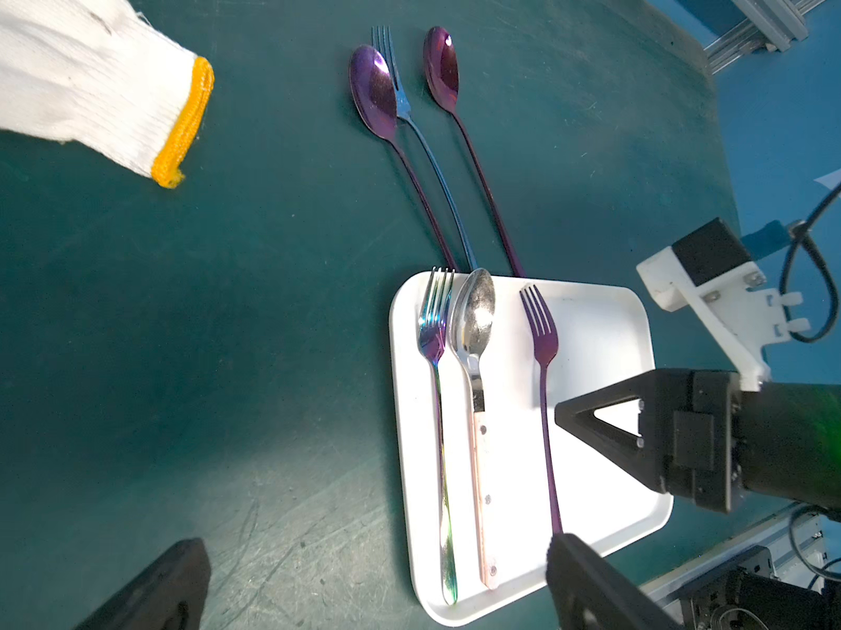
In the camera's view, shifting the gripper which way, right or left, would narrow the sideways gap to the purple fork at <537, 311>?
Right.
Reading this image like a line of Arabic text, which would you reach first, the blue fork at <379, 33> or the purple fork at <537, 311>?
The purple fork.
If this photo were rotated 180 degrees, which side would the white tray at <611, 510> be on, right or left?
Left.
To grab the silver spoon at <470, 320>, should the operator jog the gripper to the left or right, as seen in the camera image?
Right.
